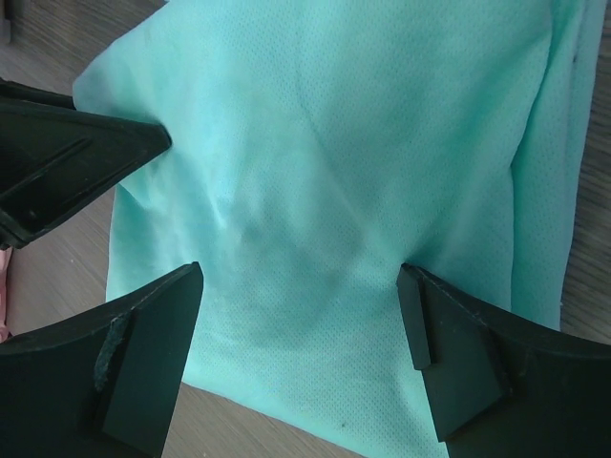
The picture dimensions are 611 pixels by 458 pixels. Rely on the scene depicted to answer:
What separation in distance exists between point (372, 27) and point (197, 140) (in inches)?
3.72

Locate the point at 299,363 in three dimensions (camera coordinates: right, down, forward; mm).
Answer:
(-3, 60, 168)

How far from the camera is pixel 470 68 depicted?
0.372 ft

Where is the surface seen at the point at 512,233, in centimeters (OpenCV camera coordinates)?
(6.7, 0.2, 12.0)

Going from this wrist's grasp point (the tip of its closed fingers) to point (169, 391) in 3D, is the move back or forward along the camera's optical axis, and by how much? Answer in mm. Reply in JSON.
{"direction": "back", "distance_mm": 34}

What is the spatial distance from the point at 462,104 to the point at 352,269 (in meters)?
0.073

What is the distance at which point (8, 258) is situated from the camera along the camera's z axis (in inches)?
16.15

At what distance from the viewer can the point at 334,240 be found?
15.3cm

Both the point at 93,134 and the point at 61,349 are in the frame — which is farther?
the point at 93,134

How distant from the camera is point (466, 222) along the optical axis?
0.126 m

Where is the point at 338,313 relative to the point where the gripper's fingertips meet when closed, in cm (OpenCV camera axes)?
(1.6, 1.8, 0.9)

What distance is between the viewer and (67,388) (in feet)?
0.217

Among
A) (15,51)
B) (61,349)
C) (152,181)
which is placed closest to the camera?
(61,349)

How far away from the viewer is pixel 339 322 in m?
0.159

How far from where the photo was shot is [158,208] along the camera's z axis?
207 millimetres

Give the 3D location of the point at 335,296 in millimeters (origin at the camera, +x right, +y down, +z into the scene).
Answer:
(12, 29, 158)

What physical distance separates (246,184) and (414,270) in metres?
0.080

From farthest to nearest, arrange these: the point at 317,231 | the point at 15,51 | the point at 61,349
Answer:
1. the point at 15,51
2. the point at 317,231
3. the point at 61,349

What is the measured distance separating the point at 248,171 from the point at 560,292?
0.409 feet

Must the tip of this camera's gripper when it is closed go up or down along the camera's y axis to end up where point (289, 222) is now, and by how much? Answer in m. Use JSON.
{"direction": "up", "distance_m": 0.020}

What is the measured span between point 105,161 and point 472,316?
6.97 inches

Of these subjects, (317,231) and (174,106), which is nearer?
(317,231)

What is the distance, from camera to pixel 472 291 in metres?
0.129

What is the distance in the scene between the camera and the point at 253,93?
150 millimetres

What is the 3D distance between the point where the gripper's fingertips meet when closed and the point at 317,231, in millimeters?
19

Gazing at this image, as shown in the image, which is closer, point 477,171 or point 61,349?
point 61,349
